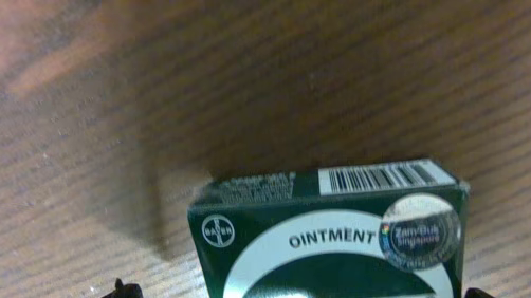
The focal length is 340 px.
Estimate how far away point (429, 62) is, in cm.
8.8
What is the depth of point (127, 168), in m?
0.10
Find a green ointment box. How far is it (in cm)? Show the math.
Position in the image: (329, 243)
Edges: (203, 269), (461, 269)
Size in pixels = 461 - 203 = 258 px
Real size: about 6.0 cm
Distance = focal length * real size / size in pixels = 340 * 6.0 / 258 = 7.9 cm
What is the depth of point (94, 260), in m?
0.11
